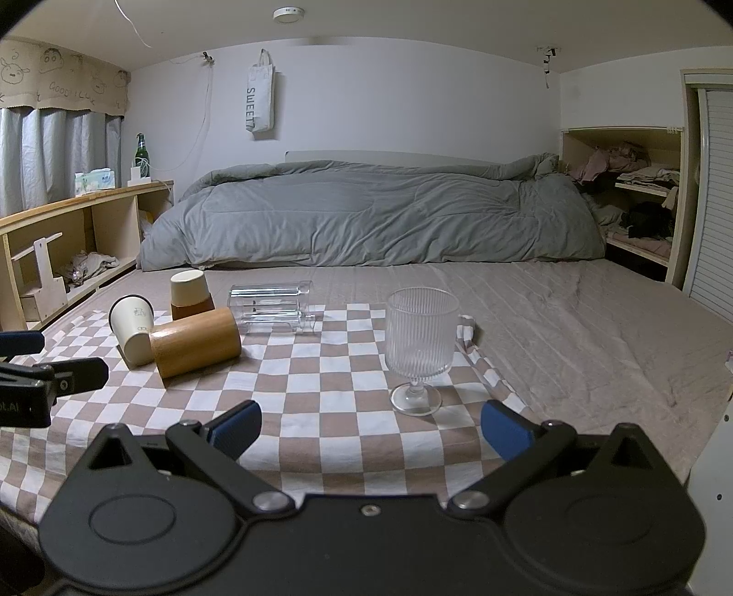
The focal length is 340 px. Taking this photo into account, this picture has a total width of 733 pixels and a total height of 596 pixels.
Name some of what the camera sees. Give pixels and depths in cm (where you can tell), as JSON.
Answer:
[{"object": "stemmed glass", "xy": [419, 344]}, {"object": "wooden cup", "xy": [195, 342], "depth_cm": 38.7}]

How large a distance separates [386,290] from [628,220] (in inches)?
49.35

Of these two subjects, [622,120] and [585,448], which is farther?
[622,120]

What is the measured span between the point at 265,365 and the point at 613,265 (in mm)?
1376

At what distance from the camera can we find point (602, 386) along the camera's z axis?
1.581 ft

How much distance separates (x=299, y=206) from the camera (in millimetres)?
1143

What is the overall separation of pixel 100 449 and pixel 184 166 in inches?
64.69

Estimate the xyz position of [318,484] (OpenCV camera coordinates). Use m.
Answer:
(-0.052, 0.150, 0.282)

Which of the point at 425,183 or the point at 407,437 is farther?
the point at 425,183

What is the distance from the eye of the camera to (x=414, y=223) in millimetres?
1190

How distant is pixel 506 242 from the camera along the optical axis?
1179 mm

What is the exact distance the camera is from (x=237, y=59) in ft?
3.632

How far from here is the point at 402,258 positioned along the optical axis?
1.153m

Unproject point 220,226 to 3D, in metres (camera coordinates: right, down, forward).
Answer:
(-0.530, -0.314, 1.055)

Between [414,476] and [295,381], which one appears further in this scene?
[295,381]

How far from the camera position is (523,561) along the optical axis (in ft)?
0.129

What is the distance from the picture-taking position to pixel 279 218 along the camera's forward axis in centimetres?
110.5

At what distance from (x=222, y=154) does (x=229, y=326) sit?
1259mm
